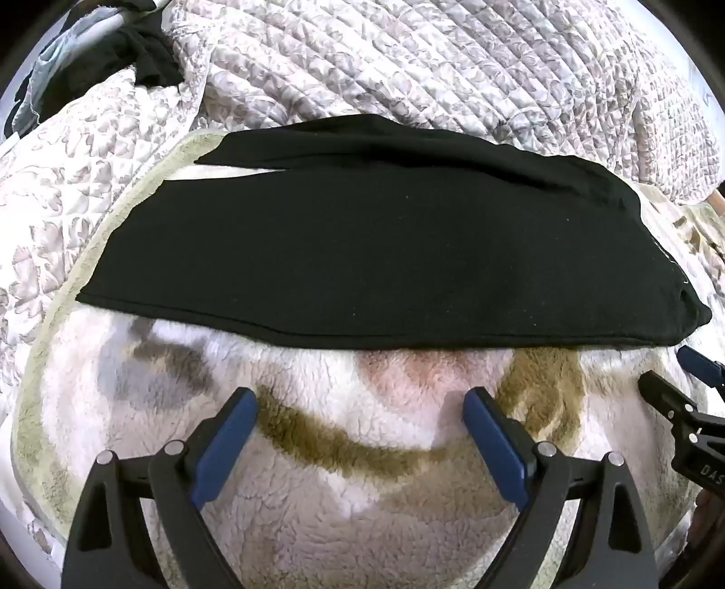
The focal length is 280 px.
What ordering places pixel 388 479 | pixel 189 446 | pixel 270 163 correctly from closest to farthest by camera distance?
1. pixel 189 446
2. pixel 388 479
3. pixel 270 163

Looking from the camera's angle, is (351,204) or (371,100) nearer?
(351,204)

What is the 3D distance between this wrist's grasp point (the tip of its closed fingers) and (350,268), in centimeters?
5.9

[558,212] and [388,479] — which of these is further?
[558,212]

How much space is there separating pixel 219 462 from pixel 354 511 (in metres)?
0.050

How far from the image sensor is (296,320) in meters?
0.129

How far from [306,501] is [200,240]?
0.539 ft

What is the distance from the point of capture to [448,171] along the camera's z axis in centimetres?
22.1

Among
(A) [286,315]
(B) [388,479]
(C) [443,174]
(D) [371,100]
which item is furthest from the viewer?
(D) [371,100]

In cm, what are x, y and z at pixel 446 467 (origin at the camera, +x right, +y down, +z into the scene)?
(3.4, 6.0, 9.2)

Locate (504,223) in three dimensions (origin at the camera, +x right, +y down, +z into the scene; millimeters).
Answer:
(104, -63, 172)

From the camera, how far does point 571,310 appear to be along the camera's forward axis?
12.4 cm

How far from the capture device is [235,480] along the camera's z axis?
0.086m

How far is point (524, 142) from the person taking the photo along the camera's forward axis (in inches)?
13.22

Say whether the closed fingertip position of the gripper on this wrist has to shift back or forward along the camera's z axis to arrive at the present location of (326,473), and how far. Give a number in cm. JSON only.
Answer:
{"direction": "back", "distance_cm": 3.8}

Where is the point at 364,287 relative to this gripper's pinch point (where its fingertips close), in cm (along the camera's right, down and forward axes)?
(0.3, -4.7, 0.9)

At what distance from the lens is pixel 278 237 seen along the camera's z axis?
163 mm

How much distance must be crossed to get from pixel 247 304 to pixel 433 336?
9.1cm

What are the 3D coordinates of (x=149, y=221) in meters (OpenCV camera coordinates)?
(-0.169, -0.073, 0.172)

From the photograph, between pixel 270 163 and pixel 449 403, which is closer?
pixel 449 403

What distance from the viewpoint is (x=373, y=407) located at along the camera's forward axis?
0.364 ft

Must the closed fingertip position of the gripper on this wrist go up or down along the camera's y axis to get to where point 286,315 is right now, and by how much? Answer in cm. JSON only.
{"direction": "up", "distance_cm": 3.3}

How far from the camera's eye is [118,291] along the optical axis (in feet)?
0.438

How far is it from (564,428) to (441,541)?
72mm

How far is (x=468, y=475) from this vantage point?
0.088m

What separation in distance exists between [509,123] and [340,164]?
0.309 m

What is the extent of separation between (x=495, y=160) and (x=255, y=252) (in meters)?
0.236
